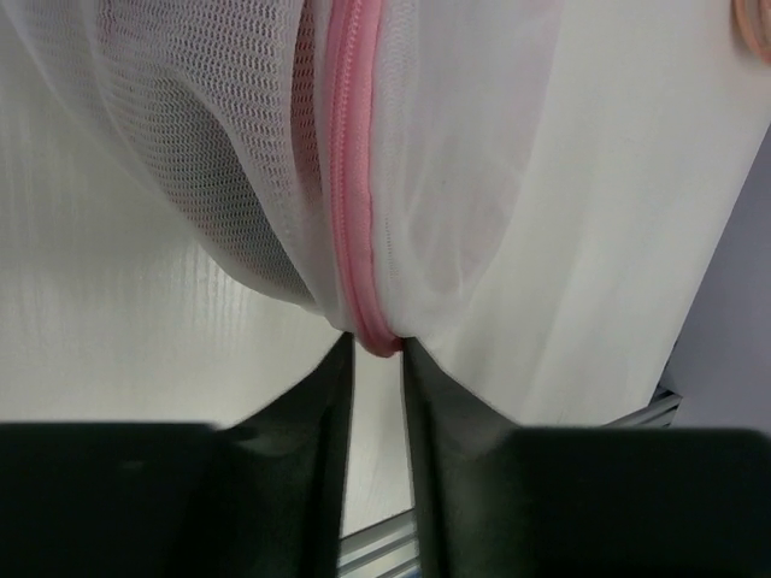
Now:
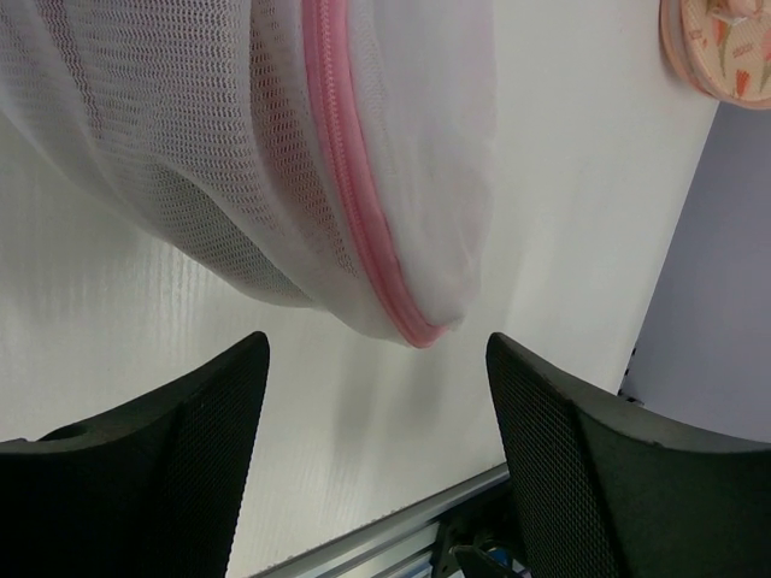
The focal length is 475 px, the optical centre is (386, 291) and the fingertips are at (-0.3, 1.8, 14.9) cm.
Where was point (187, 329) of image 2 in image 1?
[223, 318]
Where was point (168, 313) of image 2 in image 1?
[204, 302]
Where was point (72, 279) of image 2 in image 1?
[108, 267]
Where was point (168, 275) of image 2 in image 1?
[204, 262]
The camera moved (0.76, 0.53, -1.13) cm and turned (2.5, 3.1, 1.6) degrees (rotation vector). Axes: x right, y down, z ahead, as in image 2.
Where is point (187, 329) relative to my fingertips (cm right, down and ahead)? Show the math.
Same point in image 1: (223, 318)
Lens distortion: small
With the camera's turn undone = (223, 318) rotated by (-2.5, -3.1, -1.6) degrees = (194, 345)
Disparity in y = 345 - 329 = 16 px
Pixels from centre = 345 - 291 = 54 px
Depth = (focal length * move down - pixels from centre * move ahead) / disparity = (475 * 0.53 - 54 * (-1.13)) / 16 = (251.75 - (-61.02)) / 16 = 312.77 / 16 = 19.5 cm
Right of the camera = (x - centre x) * depth / focal length = (187 - 386) * 19.5 / 475 = -8.2 cm
Down from the camera = (y - centre y) * depth / focal length = (329 - 291) * 19.5 / 475 = 1.6 cm
From the fingertips = (right, down, depth) - fingertips = (-8.2, 1.6, 19.5) - (-0.3, 1.8, 14.9) = (-7.9, -0.2, 4.6) cm
Would closing now pinch that exact spot? no
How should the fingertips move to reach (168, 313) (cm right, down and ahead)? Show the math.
Same point in image 1: (204, 302)
Lens distortion: small
With the camera's turn undone = (204, 302) rotated by (-2.5, -3.1, -1.6) degrees = (174, 329)
Disparity in y = 329 - 313 = 16 px
Pixels from centre = 329 - 291 = 38 px
Depth = (focal length * move down - pixels from centre * move ahead) / disparity = (475 * 0.53 - 38 * (-1.13)) / 16 = (251.75 - (-42.94)) / 16 = 294.69 / 16 = 18.4 cm
Right of the camera ~ -8.6 cm
Down from the camera ~ 0.9 cm
From the fingertips = (right, down, depth) - fingertips = (-8.6, 0.9, 18.4) - (-0.3, 1.8, 14.9) = (-8.3, -0.9, 3.5) cm
Would closing now pinch that exact spot? no
